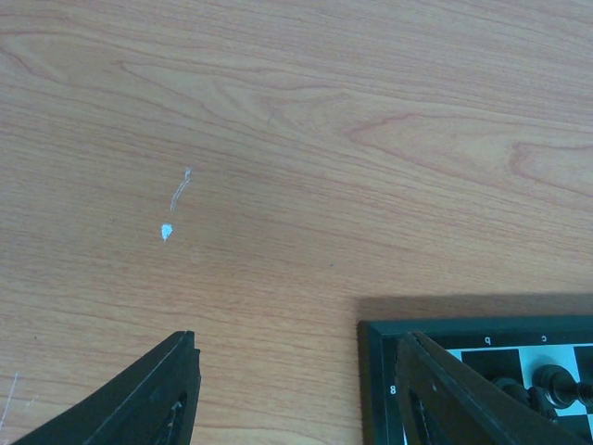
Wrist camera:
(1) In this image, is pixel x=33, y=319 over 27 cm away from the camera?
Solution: no
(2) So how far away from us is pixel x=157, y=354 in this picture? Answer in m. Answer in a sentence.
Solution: Pixel x=157, y=354 sits 0.073 m from the camera.
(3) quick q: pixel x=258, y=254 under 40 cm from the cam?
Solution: yes
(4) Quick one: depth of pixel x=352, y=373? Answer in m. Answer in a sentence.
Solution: In camera coordinates, pixel x=352, y=373 has a depth of 0.180 m.
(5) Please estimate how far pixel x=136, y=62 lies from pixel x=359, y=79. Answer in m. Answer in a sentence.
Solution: The vector from pixel x=136, y=62 to pixel x=359, y=79 has a length of 0.132 m.
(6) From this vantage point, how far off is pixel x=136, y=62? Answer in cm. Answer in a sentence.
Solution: The depth of pixel x=136, y=62 is 20.5 cm.
